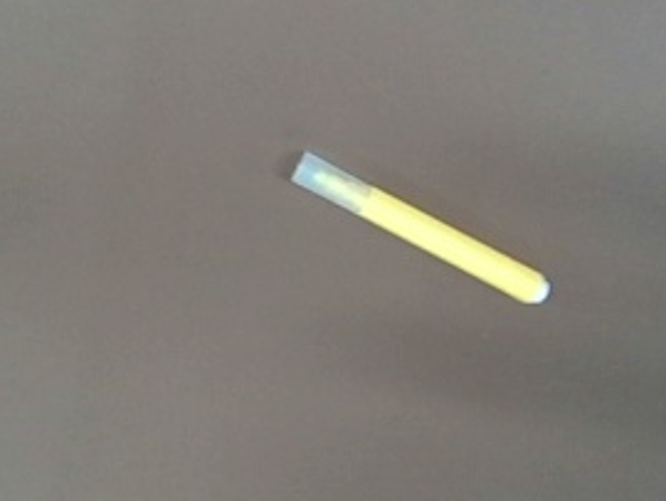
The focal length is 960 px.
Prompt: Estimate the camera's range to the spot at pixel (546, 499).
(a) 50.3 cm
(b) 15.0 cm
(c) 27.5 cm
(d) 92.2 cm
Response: a

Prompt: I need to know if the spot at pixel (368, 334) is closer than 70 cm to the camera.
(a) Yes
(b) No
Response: a

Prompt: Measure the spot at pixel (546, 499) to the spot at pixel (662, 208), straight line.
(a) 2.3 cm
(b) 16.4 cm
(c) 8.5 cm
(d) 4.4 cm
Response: b

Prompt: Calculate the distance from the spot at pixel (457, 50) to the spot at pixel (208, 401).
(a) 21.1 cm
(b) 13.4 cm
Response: a

